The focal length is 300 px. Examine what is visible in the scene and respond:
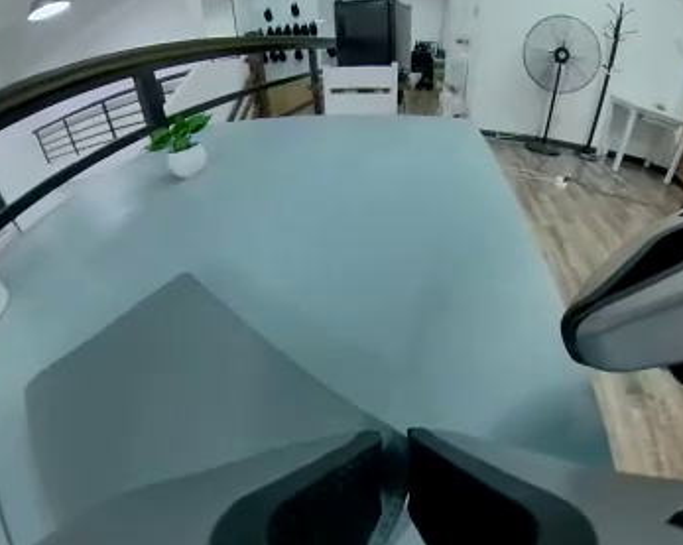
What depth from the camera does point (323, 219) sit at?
0.971 feet

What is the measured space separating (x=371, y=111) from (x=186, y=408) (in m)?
1.522

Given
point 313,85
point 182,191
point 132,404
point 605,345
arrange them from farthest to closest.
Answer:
point 313,85, point 182,191, point 132,404, point 605,345

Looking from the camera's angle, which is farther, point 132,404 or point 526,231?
point 526,231

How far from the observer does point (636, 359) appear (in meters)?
0.074

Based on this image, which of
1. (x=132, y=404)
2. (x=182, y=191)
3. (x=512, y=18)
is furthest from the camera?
(x=512, y=18)

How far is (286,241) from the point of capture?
27.2 cm

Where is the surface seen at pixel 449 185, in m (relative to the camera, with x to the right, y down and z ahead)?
(0.129, -0.107, 0.340)

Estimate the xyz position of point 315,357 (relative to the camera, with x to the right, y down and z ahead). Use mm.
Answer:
(-16, 49, 171)

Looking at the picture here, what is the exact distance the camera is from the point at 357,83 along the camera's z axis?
1320 millimetres

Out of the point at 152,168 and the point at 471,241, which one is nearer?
the point at 471,241

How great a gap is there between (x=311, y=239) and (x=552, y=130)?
12.180ft

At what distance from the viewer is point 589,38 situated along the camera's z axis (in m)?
1.898

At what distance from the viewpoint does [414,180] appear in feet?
1.179

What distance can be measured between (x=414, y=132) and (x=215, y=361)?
0.543m

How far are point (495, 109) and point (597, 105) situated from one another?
1.167m

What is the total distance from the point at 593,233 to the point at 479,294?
79.93 inches

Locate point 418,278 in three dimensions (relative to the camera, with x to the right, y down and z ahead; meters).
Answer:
(0.057, 0.004, 0.216)

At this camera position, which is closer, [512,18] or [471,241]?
[471,241]

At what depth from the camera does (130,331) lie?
0.185 metres

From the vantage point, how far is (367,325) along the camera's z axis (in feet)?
0.611

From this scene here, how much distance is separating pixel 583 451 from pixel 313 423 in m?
0.135

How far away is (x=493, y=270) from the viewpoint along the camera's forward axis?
0.216 metres
